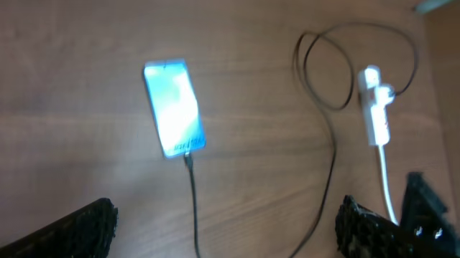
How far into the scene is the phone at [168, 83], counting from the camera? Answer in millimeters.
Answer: ~401 millimeters
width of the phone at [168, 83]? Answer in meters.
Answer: ~0.077 meters
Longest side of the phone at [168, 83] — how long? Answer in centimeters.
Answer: ~16.6 centimeters
